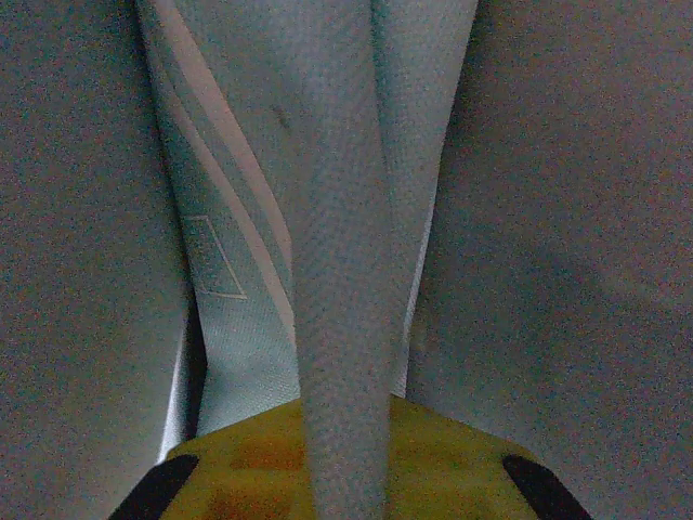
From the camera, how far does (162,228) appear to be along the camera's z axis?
0.334 ft

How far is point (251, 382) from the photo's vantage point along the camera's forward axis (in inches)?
4.48

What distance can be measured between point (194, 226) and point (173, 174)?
1.3 cm

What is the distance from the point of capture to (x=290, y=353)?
0.106 meters

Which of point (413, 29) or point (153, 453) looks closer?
point (413, 29)

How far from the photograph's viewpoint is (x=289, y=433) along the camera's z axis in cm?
7.2

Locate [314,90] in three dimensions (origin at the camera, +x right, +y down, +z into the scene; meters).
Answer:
(-0.004, -0.022, 0.055)

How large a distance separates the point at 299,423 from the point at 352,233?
39 millimetres

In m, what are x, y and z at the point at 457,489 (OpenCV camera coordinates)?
(0.016, 0.032, 0.058)

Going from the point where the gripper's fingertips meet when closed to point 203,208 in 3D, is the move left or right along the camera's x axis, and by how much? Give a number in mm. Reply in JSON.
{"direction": "left", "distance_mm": 34}

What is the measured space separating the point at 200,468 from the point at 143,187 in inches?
2.37

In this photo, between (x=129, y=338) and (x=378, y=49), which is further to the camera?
(x=129, y=338)

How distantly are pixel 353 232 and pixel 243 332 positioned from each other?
0.211ft

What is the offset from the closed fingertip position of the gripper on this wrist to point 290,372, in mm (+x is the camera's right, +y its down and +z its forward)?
(-15, -5, 14)

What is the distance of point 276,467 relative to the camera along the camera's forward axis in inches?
2.53

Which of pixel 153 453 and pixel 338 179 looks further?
pixel 153 453

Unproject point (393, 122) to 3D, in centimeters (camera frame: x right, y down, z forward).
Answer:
(0.9, -2.3, 7.1)

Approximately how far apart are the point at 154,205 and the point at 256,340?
0.041 m

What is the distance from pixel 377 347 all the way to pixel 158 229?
0.068 meters

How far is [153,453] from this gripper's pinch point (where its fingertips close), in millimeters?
58

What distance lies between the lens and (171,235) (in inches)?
4.17

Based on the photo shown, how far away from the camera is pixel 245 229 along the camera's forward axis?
0.094 meters

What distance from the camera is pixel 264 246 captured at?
93mm

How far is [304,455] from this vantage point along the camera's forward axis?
0.212 ft
